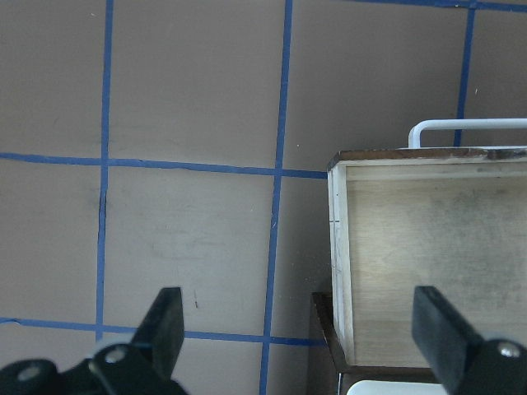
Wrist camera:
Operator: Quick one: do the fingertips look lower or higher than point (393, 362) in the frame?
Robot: higher
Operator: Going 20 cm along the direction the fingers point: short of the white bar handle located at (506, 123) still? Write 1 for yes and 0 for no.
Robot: 1
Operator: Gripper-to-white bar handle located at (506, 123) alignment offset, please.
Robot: right by 22.4 cm / up by 6.4 cm
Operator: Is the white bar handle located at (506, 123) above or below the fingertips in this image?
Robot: above
